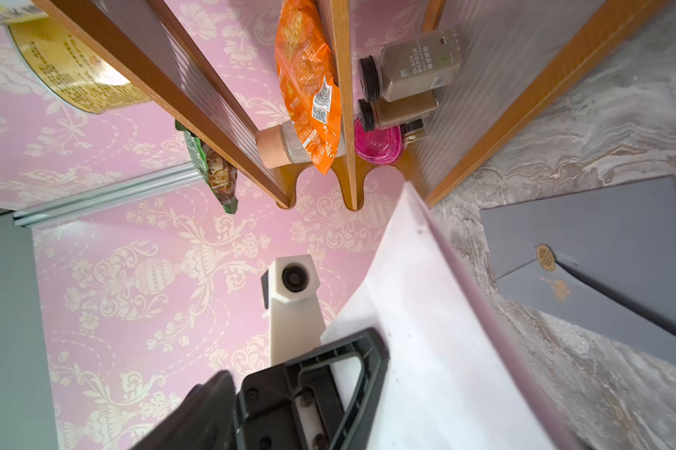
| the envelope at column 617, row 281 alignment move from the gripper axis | 18 centimeters to the right / 3 centimeters down |
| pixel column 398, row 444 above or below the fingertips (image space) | below |
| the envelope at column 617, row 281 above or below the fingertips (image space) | above |
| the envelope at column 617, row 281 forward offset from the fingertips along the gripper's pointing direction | 10 centimeters |
